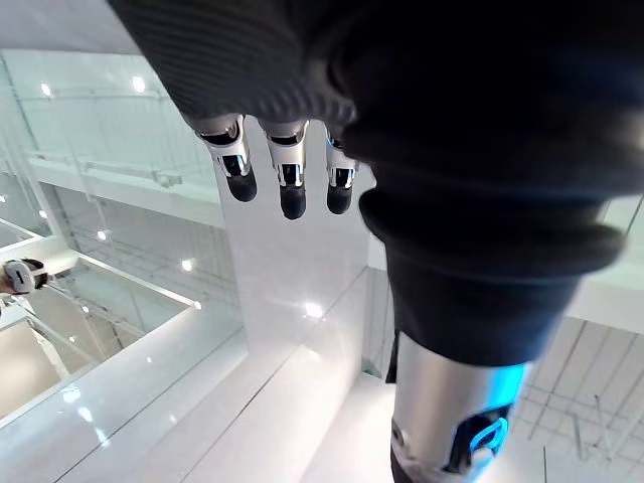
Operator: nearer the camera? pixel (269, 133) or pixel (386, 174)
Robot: Pixel (386, 174), by the look of it.
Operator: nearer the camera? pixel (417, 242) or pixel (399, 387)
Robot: Pixel (417, 242), by the look of it.
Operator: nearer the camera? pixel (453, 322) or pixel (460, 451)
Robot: Pixel (453, 322), by the look of it.
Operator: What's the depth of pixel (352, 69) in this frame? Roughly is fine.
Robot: I'd estimate 6 cm.
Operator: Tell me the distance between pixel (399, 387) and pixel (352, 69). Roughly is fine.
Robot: Straight line: 10 cm.
